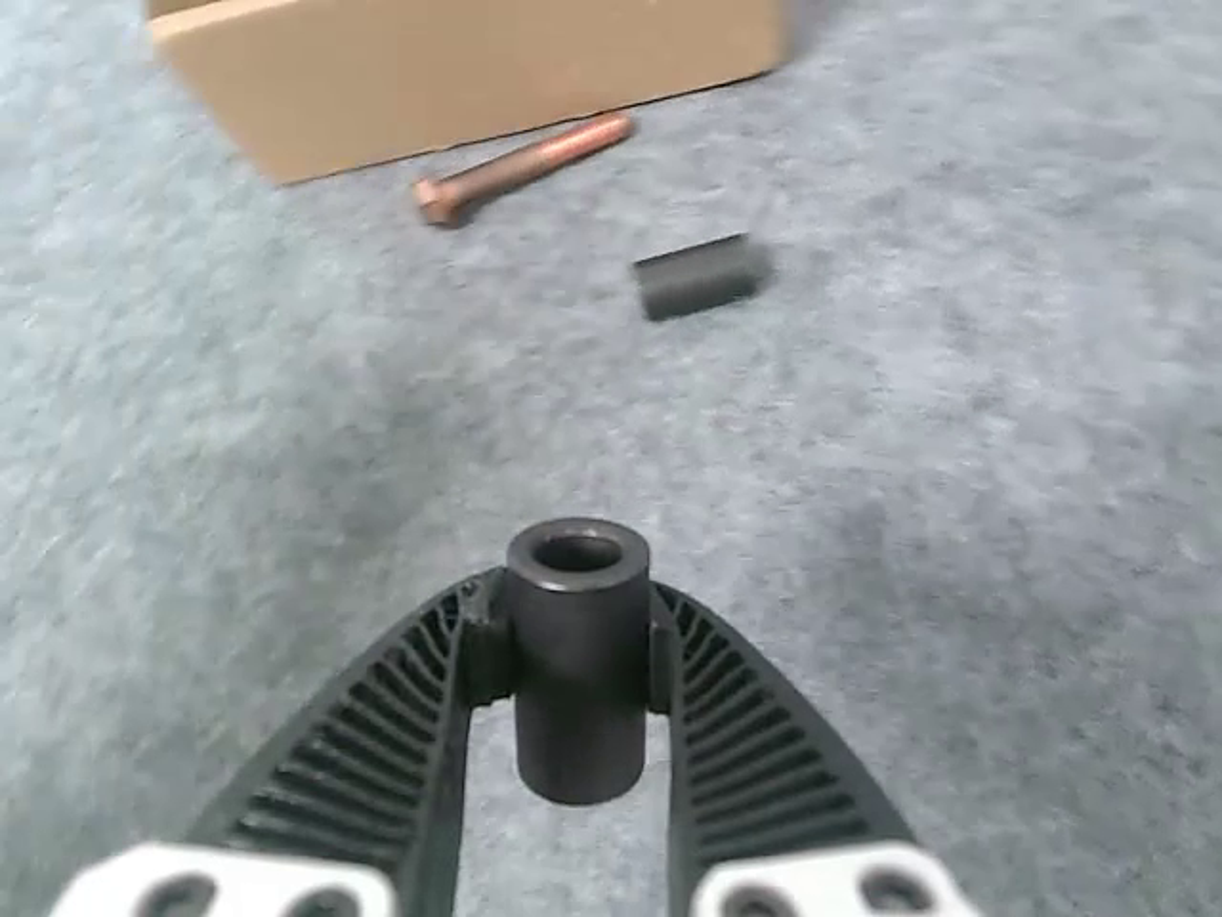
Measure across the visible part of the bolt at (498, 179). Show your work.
True size ≈ 7.3 cm
Edge pixels: (420, 207), (631, 133)
Size in the image = √((631 - 420)² + (207 - 133)²) = 224 px
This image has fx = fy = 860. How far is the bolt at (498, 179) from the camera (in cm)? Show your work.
Distance = focal length × true size / size in the image = 860 × 7.3 / 224 = 28.0 cm
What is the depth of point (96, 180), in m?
0.33
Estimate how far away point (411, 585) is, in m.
0.24
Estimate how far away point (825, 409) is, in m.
0.24
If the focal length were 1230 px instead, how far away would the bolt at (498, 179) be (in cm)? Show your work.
Distance = focal length × true size / size in the image = 1230 × 7.3 / 224 = 40.1 cm
